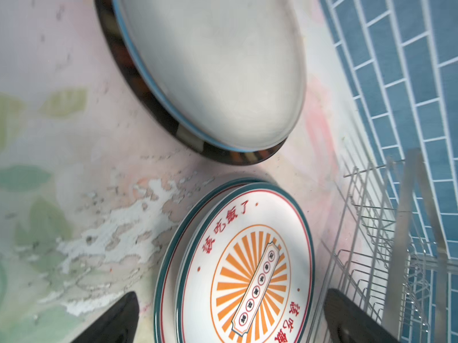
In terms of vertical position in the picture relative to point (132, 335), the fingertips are further up.
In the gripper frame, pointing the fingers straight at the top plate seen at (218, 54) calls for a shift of 0.9 cm left and 11.1 cm up.
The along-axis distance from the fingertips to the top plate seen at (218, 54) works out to 14.8 cm.
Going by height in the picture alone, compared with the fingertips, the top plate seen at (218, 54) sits higher.
